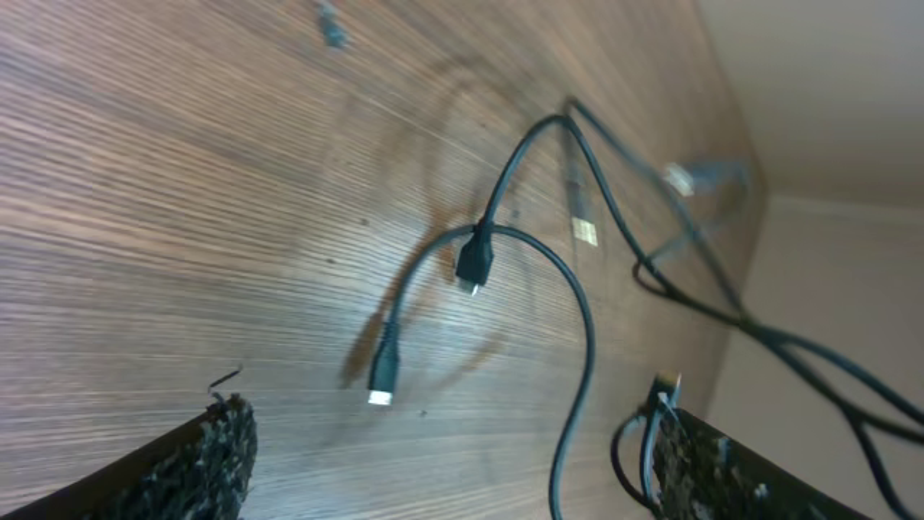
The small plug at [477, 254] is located 21 cm from the end effector's fingertips.
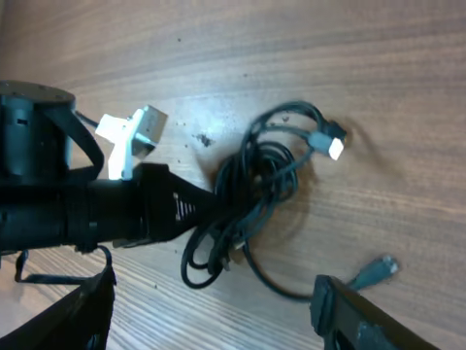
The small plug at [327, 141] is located 22 cm from the end effector's fingertips.
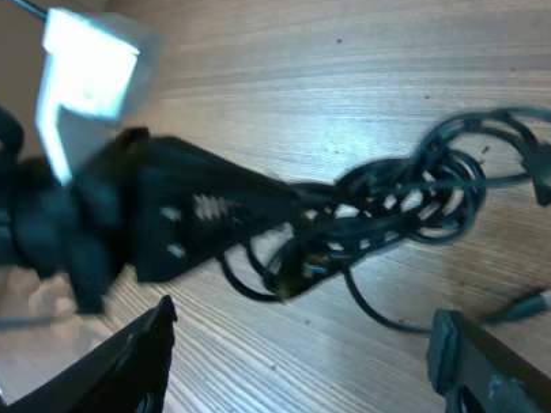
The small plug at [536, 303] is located 25 cm from the end effector's fingertips.
